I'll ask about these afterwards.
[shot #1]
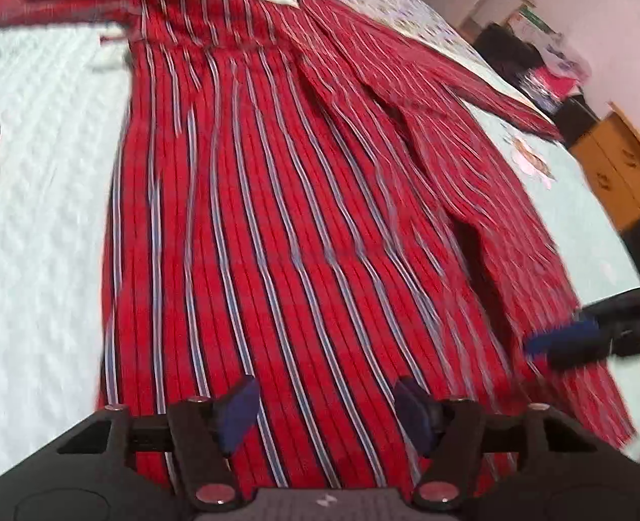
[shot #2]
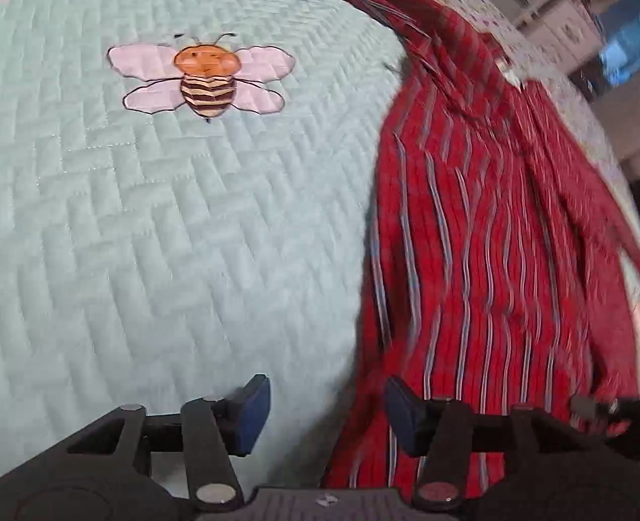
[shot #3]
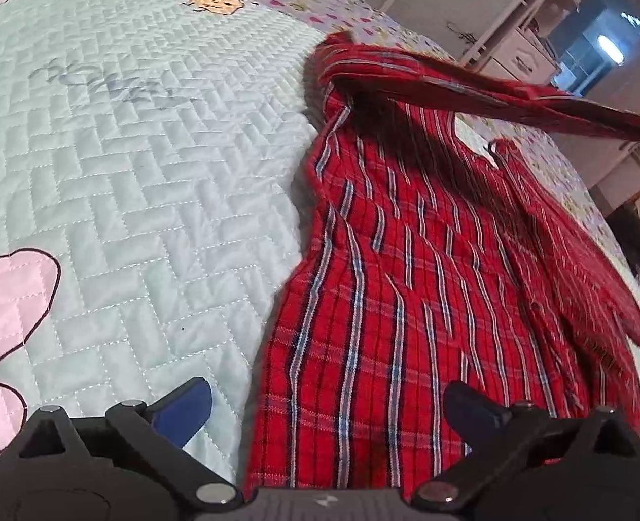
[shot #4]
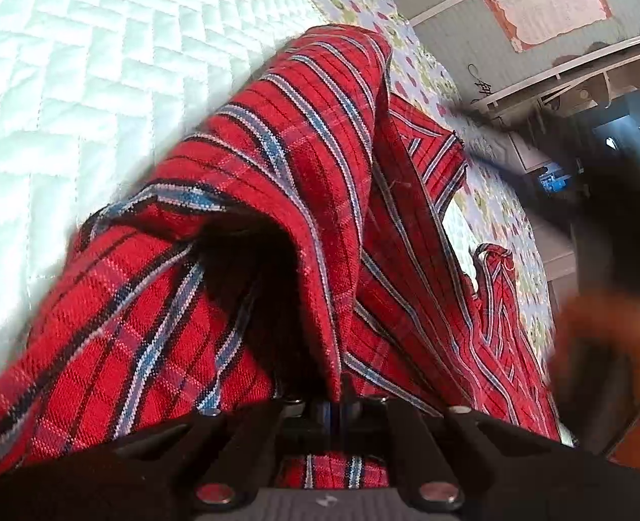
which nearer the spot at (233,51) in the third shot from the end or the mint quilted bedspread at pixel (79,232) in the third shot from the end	The mint quilted bedspread at pixel (79,232) in the third shot from the end
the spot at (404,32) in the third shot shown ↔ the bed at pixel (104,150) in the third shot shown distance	102.5 cm
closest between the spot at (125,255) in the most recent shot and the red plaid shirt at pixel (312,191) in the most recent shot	The spot at (125,255) in the most recent shot
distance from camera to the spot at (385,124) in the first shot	40.4 cm
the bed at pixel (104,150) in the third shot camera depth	17.4 cm
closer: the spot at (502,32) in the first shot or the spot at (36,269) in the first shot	The spot at (36,269) in the first shot
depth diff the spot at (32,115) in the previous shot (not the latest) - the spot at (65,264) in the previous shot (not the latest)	3.2 cm
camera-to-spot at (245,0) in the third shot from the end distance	29.3 cm
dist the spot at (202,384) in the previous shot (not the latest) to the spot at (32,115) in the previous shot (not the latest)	18.8 cm
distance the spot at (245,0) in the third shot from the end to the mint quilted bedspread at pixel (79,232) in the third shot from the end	27.5 cm
